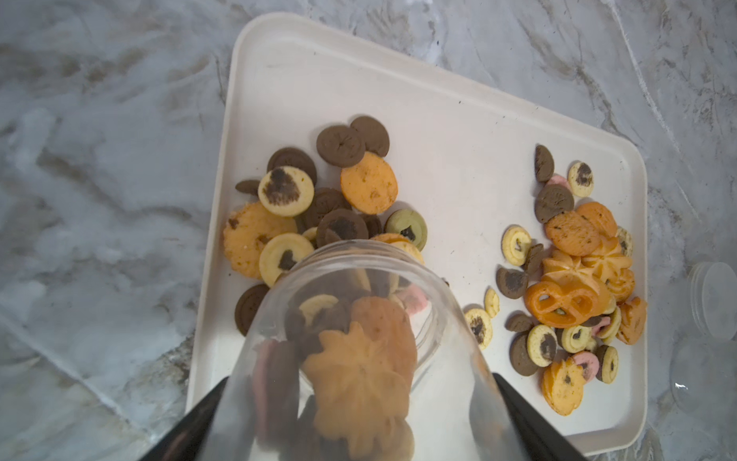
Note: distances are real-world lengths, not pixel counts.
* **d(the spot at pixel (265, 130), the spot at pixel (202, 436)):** 0.145 m.
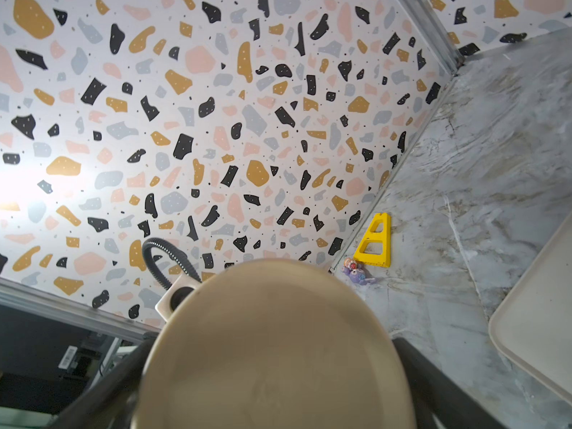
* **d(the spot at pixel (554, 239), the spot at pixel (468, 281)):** 0.118 m.
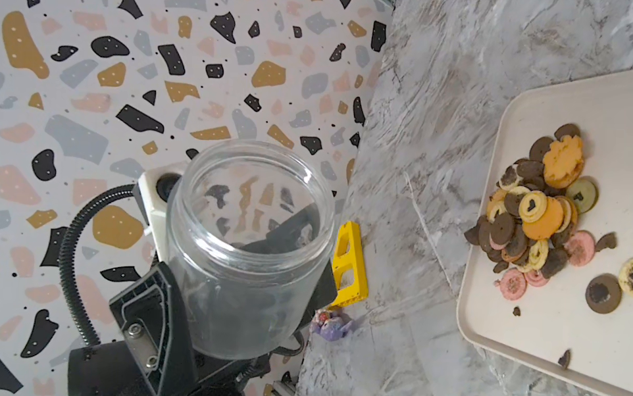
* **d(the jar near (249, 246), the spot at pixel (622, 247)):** 0.305 m.
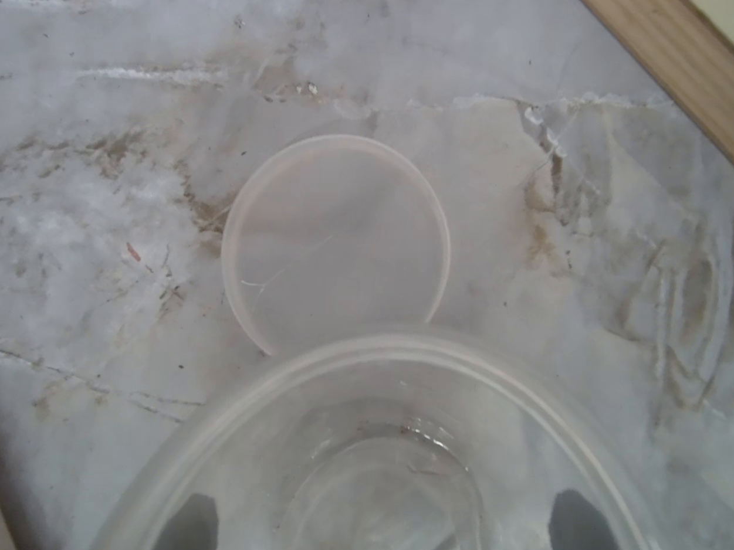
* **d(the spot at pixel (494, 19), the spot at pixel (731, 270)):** 0.135 m.
